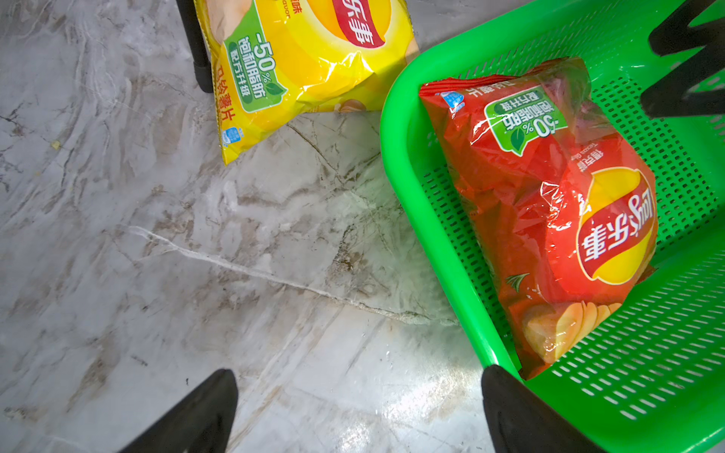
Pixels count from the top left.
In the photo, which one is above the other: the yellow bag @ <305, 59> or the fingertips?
the yellow bag @ <305, 59>

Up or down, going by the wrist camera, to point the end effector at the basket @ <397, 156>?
up

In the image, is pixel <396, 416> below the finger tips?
yes

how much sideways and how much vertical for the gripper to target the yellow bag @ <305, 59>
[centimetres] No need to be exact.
4 left, 11 up

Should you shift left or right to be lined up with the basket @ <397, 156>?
right

